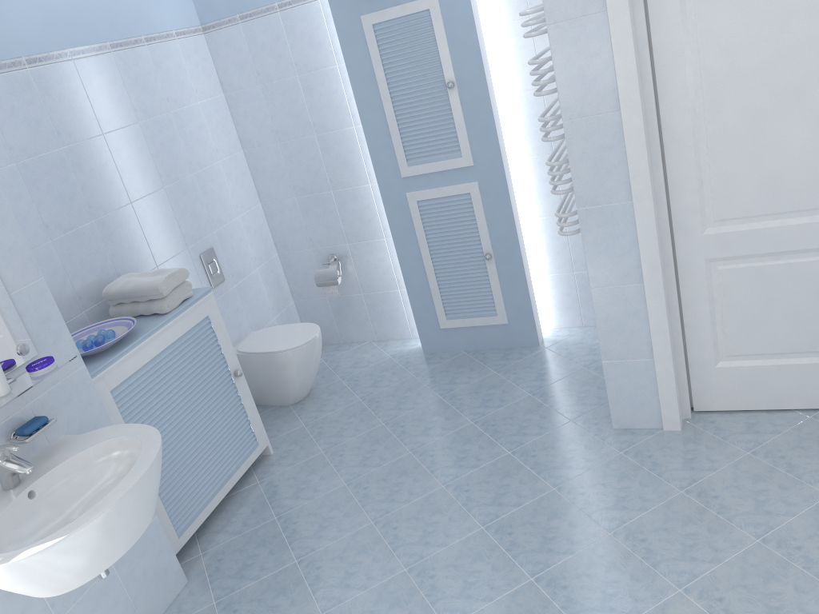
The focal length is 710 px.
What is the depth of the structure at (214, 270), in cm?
389.2
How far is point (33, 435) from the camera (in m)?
2.19
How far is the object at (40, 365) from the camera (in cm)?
219.9
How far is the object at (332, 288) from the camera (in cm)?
432.1
